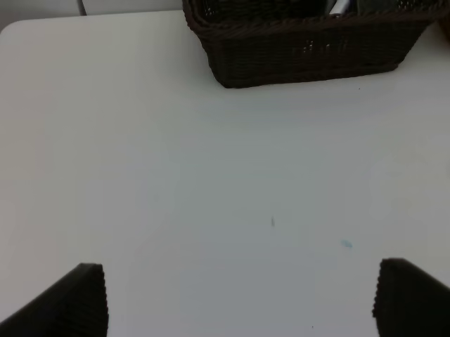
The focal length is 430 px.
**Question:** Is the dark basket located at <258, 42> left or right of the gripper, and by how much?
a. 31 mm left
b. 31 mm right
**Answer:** b

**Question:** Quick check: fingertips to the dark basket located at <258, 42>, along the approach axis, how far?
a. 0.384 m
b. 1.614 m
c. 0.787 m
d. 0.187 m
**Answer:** a

